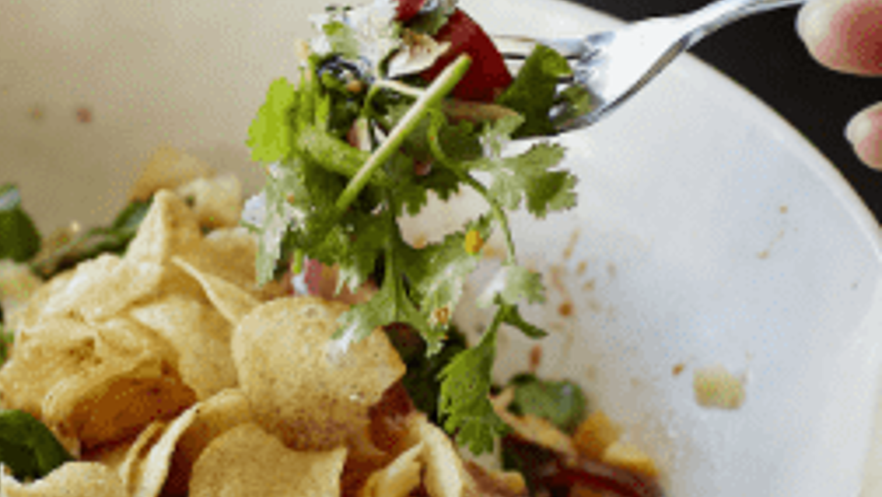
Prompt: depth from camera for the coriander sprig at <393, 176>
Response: 435 millimetres.

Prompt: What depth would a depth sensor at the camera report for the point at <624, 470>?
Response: 476 millimetres.

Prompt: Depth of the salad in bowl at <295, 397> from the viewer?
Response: 443 millimetres.

